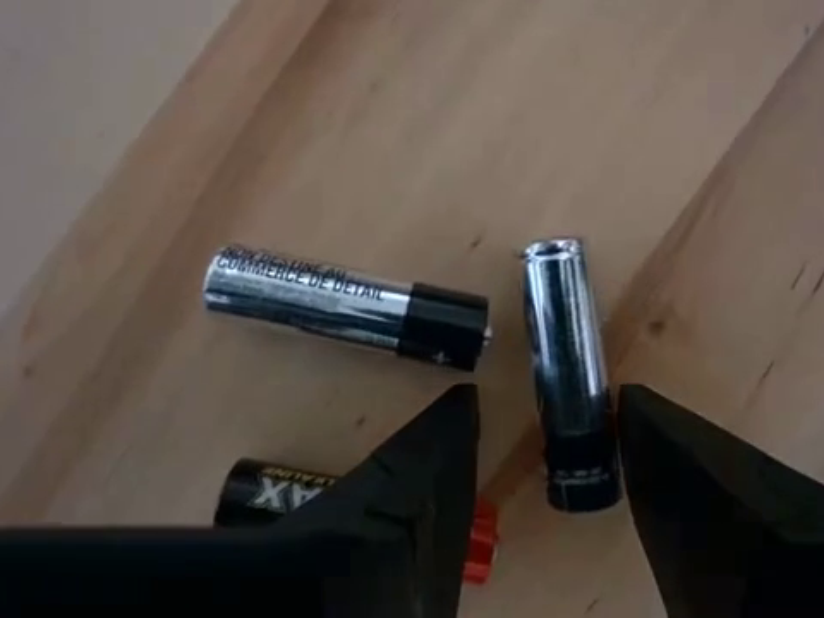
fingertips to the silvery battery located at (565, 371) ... right 0.003 metres, up 0.014 metres, back 0.011 metres
